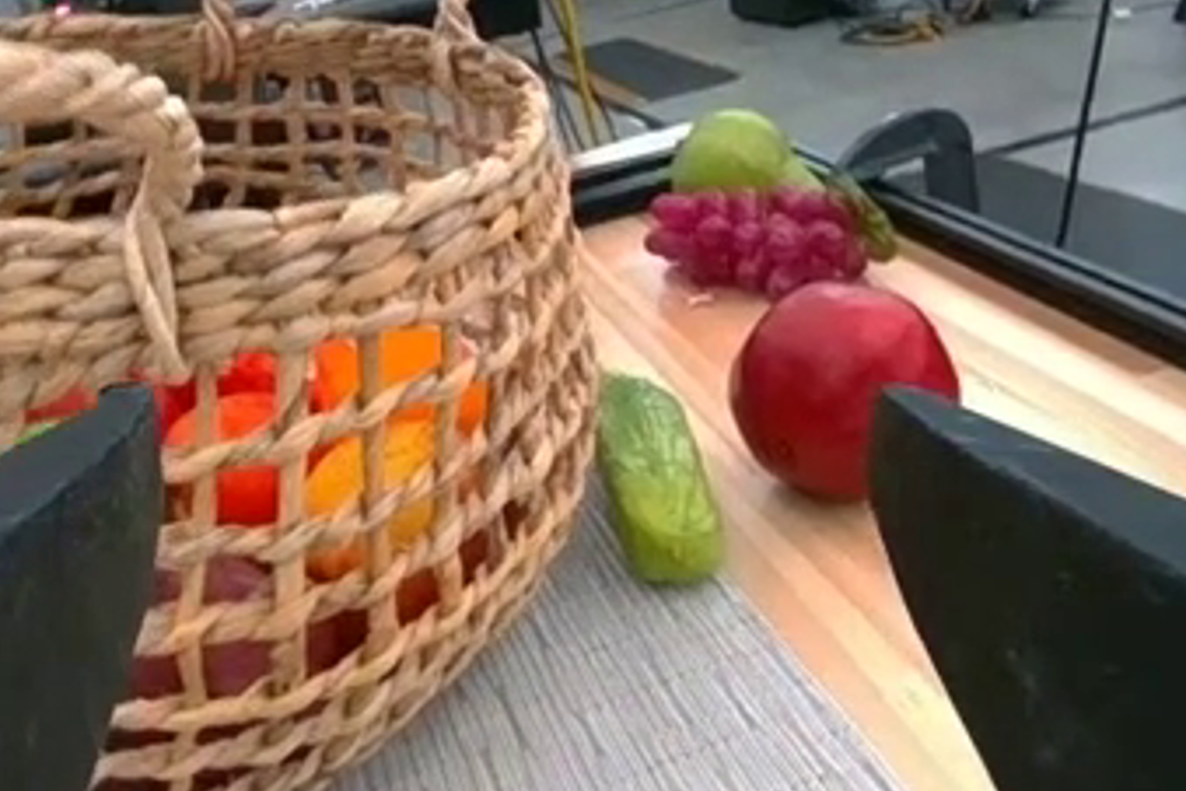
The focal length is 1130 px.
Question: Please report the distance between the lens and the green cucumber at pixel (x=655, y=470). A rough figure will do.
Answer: About 41 cm from the camera.

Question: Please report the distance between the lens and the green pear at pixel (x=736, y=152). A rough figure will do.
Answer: About 66 cm from the camera.

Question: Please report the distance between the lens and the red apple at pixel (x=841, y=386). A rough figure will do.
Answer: About 40 cm from the camera.

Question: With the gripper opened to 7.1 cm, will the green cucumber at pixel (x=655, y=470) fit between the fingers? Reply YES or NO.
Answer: YES.

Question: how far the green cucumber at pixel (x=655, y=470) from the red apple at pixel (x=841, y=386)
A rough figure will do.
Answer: My estimate is 7 cm.

